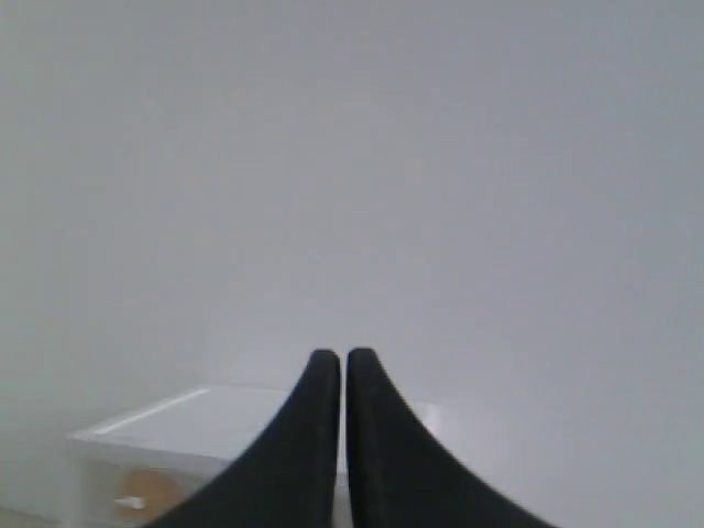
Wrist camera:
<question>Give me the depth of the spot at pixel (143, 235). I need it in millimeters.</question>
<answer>747 mm</answer>
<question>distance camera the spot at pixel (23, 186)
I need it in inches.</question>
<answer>31.1 in</answer>
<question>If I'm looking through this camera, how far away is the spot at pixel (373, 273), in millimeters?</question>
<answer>674 mm</answer>
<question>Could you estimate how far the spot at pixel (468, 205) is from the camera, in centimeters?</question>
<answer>63.9 cm</answer>
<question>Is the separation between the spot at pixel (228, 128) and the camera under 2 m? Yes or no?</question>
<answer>yes</answer>
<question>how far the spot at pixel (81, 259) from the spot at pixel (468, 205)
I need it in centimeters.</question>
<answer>53.8 cm</answer>
